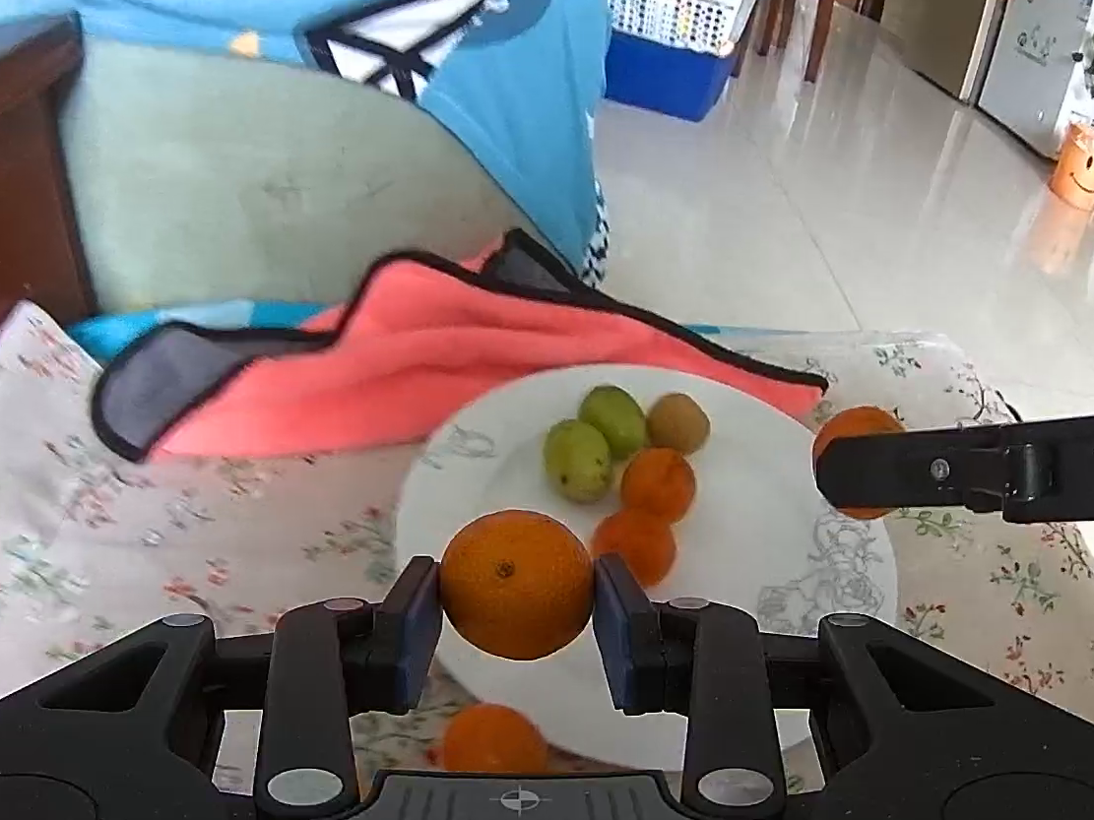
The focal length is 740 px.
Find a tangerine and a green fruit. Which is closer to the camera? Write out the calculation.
Tangerine: pixel (512, 575), depth ~ 13.9 cm
Green fruit: pixel (578, 460), depth ~ 29.6 cm
Comparison: 13.9 < 29.6
Closer: tangerine
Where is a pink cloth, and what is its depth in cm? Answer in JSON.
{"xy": [424, 340], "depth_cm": 33.6}
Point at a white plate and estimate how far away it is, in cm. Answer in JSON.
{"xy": [764, 548], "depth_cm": 29.3}
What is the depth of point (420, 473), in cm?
29.8
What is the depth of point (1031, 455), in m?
0.108
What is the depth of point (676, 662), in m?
0.100
